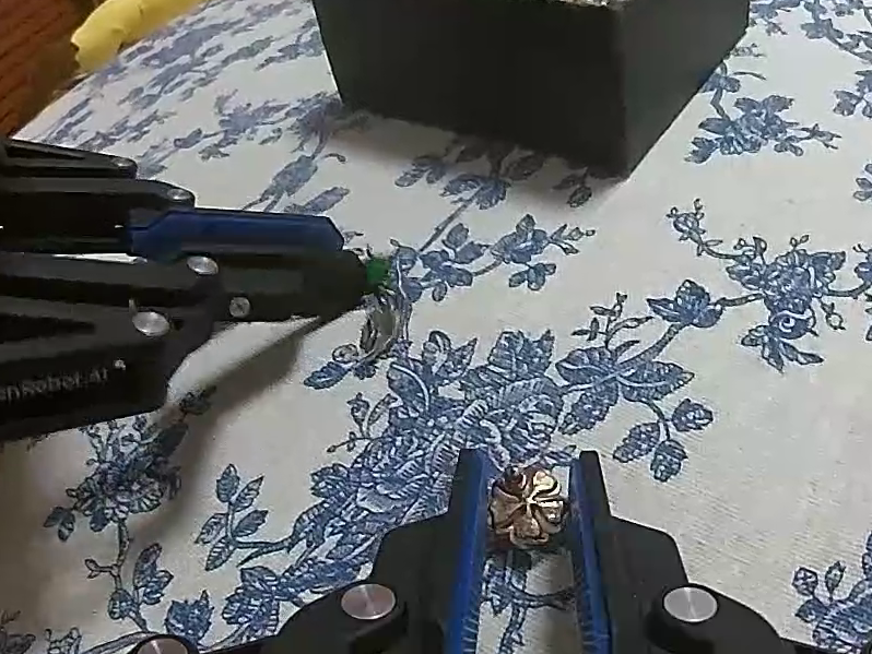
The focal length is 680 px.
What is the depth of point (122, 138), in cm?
28.7
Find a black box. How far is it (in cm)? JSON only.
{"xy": [588, 85], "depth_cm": 18.6}
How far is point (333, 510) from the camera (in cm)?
13.8
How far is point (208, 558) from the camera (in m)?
0.13
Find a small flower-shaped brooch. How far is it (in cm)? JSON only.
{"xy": [528, 509], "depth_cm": 12.5}
